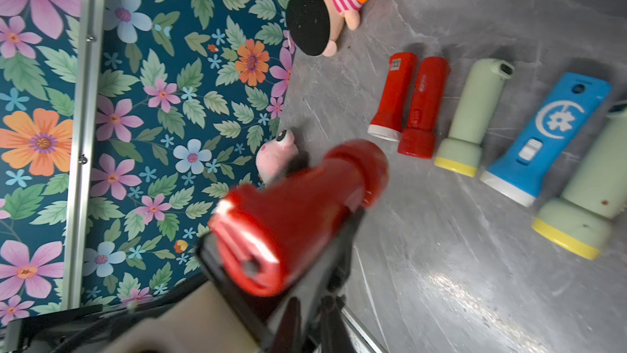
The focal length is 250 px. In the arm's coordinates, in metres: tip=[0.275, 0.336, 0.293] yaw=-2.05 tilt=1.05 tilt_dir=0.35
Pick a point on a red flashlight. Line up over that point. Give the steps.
Red flashlight: at (416, 145)
Where the gripper would land: (513, 249)
Gap right in the image ~ -0.075 m
Gap up in the image ~ 0.114 m
Image right, in the arm's axes = (cos(yaw), sin(yaw)) = (cos(-2.05), sin(-2.05)) = (-0.461, -0.887)
Image up, in the arm's axes = (-sin(yaw), cos(yaw)) = (0.887, -0.461)
Move = gap right * image right + gap up * image up = -0.075 * (-0.461, -0.887) + 0.114 * (0.887, -0.461) = (0.136, 0.014) m
Goal = tip + move = (0.275, 0.336) + (0.136, 0.014) = (0.411, 0.350) m
Length of the move = sqrt(0.136**2 + 0.014**2) = 0.137 m
Lined up already (within 0.02 m)? 0.137 >= 0.02, so no
